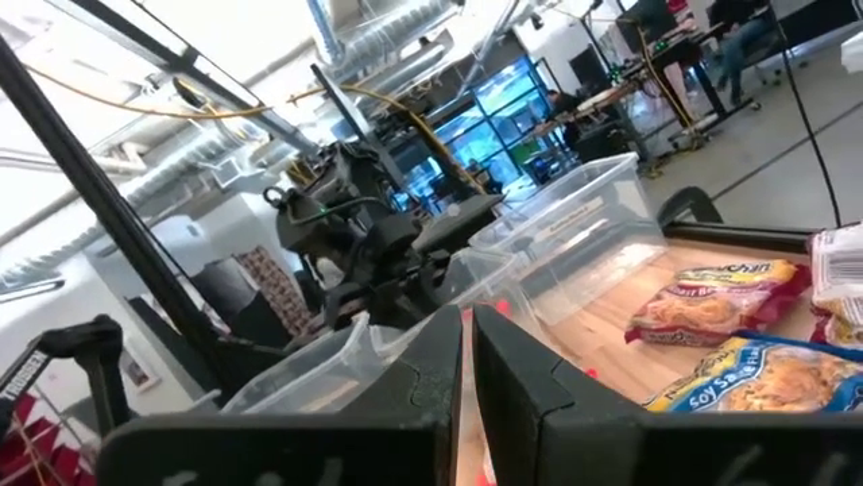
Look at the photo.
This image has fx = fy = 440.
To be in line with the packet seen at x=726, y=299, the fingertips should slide 26.0 cm to the right.
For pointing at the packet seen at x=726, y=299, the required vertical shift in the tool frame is down.
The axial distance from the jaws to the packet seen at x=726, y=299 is 25.6 cm.
